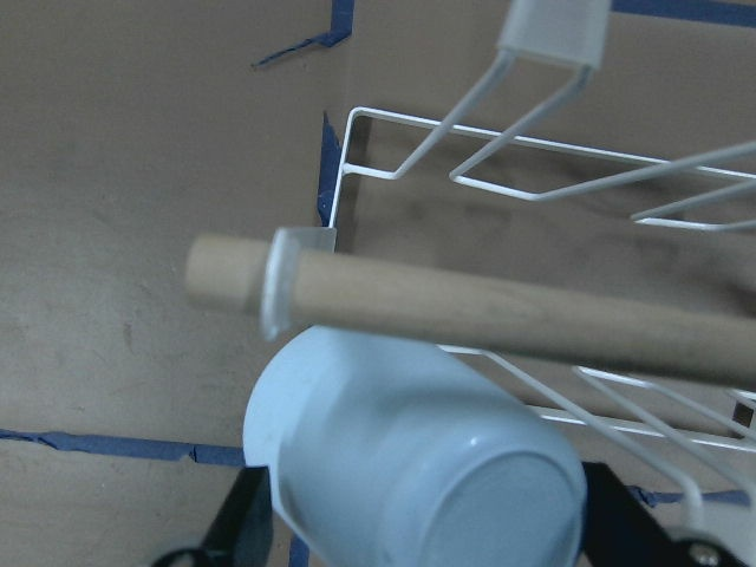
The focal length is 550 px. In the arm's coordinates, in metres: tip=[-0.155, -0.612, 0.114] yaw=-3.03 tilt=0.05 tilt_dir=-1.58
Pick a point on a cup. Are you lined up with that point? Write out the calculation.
Cup: at (412, 460)
Spot straight below the gripper: (404, 391)
Offset right in the picture ≈ -0.005 m
Offset up in the picture ≈ 0.026 m, ignoring height (the point only appears below the landing spot because of the viewpoint)
Picture right, in the arm's axes = (cos(yaw), sin(yaw)) = (cos(-3.03), sin(-3.03)) = (-0.994, -0.111)
Picture up, in the arm's axes = (-sin(yaw), cos(yaw)) = (0.111, -0.994)
Move = offset right * picture right + offset up * picture up = -0.005 * (-0.994, -0.111) + 0.026 * (0.111, -0.994) = (0.008, -0.025) m
New position = tip + move = (-0.155, -0.612) + (0.008, -0.025) = (-0.147, -0.637) m
Distance to move = sqrt(0.008^2 + (-0.025)^2) = 0.026 m
Lined up (within 0.02 m)? 0.026 >= 0.02, so no
